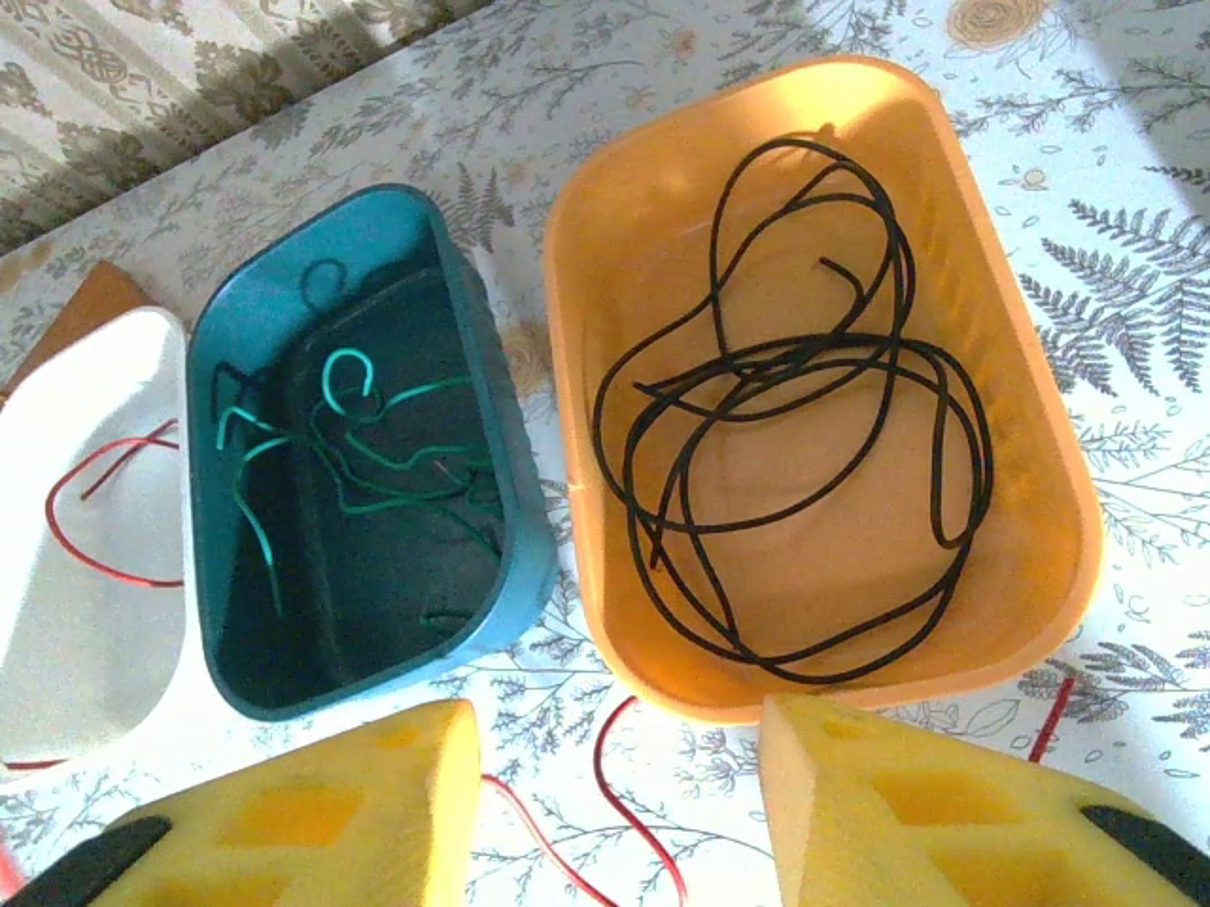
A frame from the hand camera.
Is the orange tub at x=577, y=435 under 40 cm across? yes
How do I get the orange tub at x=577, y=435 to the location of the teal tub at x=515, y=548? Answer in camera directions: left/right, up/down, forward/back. left 2.3 cm; down 4.3 cm; back 0.7 cm
